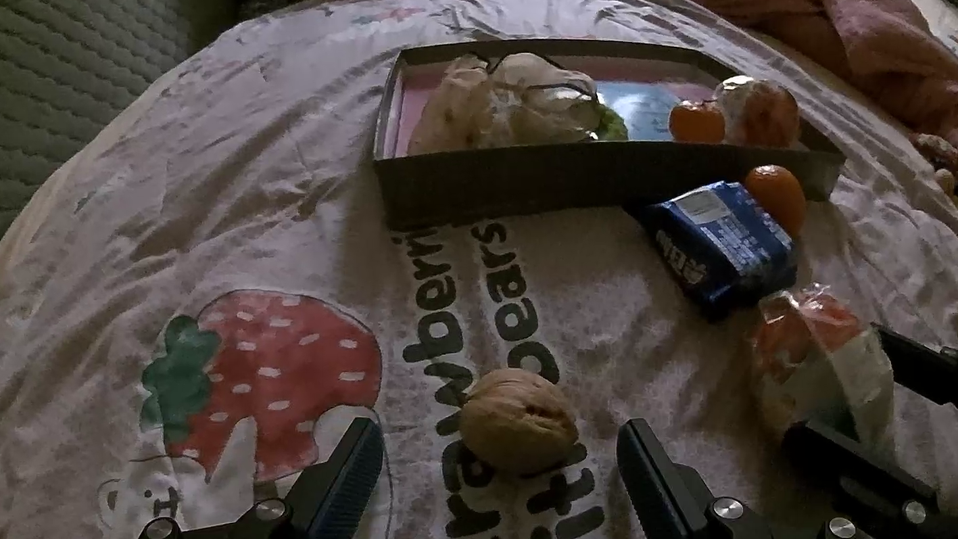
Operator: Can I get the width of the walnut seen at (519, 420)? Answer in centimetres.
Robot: approximately 3.5 centimetres
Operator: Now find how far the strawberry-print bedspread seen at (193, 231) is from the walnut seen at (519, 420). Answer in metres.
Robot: approximately 0.228 metres
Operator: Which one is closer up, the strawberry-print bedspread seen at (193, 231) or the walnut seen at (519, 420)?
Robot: the walnut
